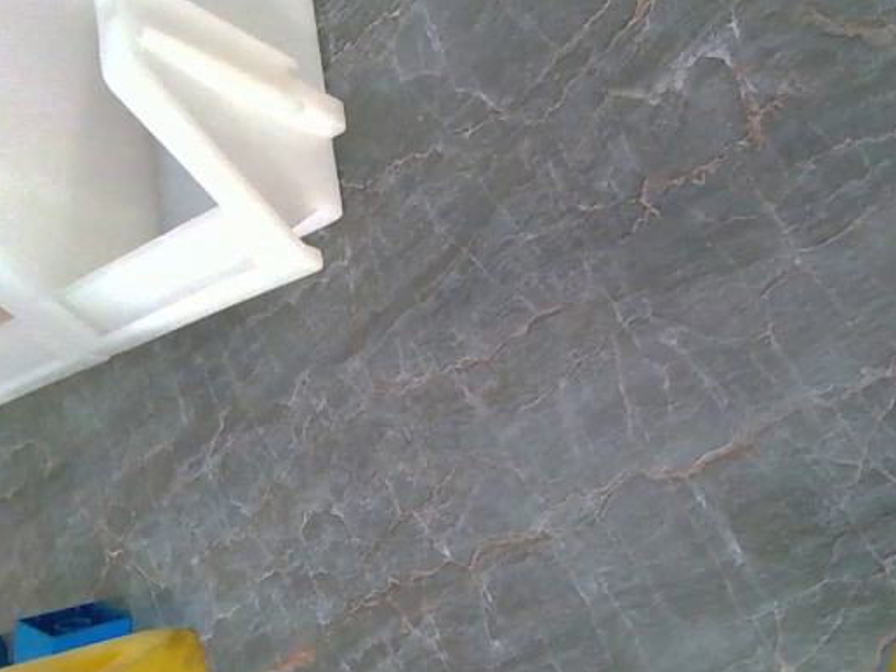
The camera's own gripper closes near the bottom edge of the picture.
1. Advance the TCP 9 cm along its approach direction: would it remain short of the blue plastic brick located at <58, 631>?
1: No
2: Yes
2: Yes
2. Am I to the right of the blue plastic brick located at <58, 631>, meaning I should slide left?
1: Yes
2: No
1: Yes
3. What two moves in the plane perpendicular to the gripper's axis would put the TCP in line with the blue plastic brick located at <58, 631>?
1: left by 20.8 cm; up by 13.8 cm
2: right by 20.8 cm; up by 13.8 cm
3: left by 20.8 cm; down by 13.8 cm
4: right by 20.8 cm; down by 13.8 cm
3: left by 20.8 cm; down by 13.8 cm
